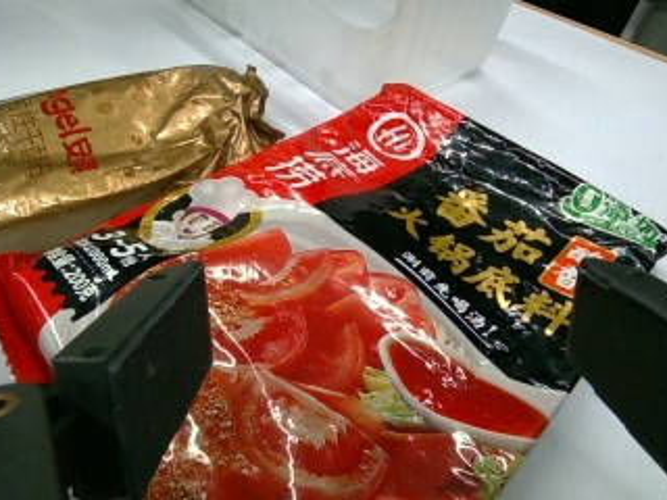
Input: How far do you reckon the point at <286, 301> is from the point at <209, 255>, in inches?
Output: 1.0
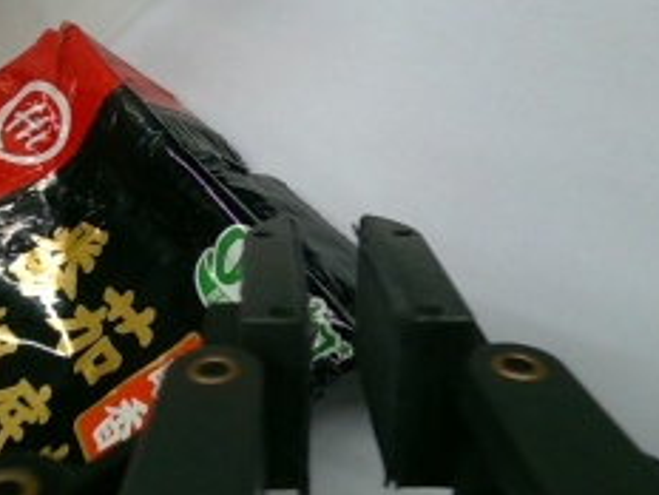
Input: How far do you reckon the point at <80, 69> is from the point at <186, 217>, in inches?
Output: 2.5
